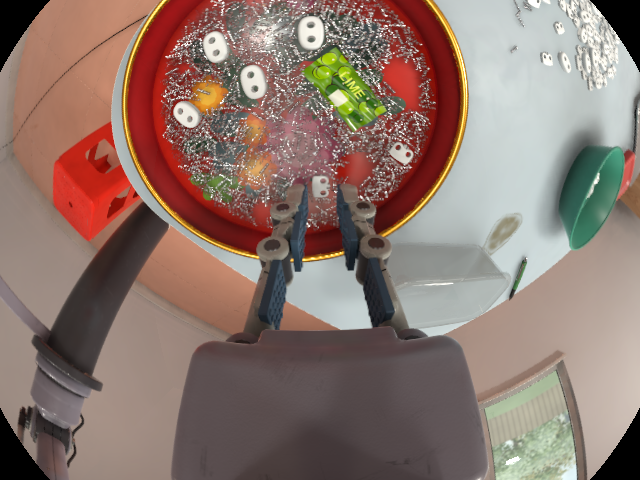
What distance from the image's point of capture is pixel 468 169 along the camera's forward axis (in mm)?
157

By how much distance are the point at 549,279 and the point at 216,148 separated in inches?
90.41

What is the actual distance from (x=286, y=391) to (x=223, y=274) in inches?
56.18

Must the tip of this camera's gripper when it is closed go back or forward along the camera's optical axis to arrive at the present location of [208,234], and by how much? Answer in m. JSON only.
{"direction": "forward", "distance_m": 0.032}

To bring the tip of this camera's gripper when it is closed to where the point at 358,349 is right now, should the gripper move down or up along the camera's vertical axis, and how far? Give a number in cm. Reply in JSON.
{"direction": "down", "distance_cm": 4.5}

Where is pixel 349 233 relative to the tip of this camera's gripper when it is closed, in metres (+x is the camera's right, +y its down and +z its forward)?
(0.012, 0.015, -0.035)

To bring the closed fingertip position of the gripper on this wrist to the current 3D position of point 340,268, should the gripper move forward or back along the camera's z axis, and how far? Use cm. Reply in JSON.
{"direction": "forward", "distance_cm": 9.7}

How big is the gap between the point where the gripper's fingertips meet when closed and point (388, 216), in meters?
0.063

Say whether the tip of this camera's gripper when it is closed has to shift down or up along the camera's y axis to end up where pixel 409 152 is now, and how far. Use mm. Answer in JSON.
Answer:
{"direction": "up", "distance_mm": 48}

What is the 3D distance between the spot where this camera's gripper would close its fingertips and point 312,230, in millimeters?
59

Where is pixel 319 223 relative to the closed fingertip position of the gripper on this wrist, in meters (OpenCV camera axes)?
(-0.002, 0.004, 0.049)

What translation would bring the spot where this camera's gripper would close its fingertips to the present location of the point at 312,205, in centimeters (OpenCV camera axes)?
(-0.8, -1.0, 4.0)

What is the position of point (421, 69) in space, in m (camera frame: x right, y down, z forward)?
(0.069, -0.117, 0.105)

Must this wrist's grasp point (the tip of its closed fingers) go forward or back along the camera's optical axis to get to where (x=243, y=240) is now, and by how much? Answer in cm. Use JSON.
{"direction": "forward", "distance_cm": 4.7}

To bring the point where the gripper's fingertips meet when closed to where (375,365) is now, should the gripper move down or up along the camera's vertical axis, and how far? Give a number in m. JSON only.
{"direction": "down", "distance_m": 0.047}

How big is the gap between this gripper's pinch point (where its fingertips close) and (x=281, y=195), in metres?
0.050

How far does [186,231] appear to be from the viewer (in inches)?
7.83

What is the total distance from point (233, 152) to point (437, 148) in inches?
6.01

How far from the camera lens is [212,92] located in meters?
0.115

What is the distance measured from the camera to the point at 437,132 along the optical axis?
0.433ft
